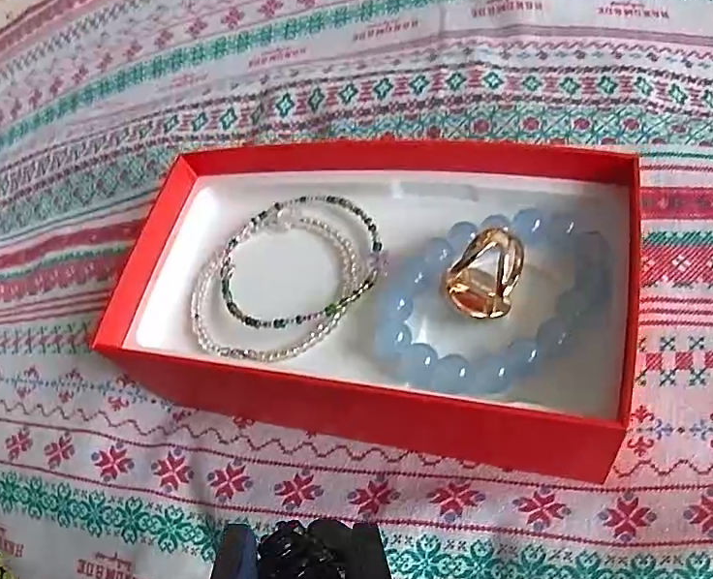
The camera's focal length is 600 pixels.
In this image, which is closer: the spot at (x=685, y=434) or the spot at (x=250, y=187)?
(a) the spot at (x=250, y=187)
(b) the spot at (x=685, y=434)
b
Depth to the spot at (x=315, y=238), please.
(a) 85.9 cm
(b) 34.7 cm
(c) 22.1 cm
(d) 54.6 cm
c
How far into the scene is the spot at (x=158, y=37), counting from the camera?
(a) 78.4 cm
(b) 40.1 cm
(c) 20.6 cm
b
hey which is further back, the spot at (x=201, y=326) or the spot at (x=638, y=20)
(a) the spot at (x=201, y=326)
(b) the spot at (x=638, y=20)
b
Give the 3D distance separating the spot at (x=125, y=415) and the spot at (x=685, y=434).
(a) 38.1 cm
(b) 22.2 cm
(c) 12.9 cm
b
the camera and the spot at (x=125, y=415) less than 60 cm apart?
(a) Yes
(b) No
a
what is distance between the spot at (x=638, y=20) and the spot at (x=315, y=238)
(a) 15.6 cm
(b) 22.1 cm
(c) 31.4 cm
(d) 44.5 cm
b
